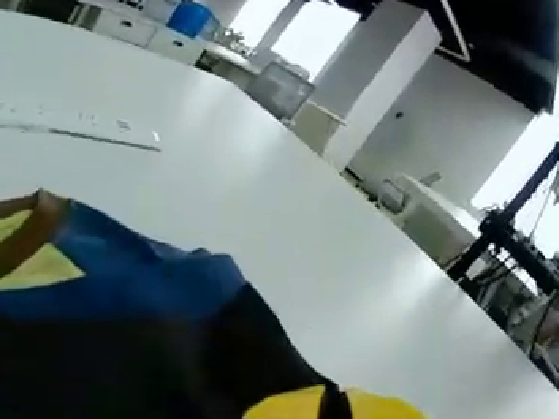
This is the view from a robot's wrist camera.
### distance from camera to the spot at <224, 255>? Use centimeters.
Estimated at 20.9 centimeters.

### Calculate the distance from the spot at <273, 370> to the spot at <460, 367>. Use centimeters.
Around 22.5 centimeters.

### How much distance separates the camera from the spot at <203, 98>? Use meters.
Maybe 0.602 meters.

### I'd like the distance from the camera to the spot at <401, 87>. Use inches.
Depth: 168.4 inches.

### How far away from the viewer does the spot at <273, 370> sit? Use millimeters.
The spot at <273, 370> sits about 150 millimeters away.

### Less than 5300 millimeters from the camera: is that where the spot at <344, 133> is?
Yes.

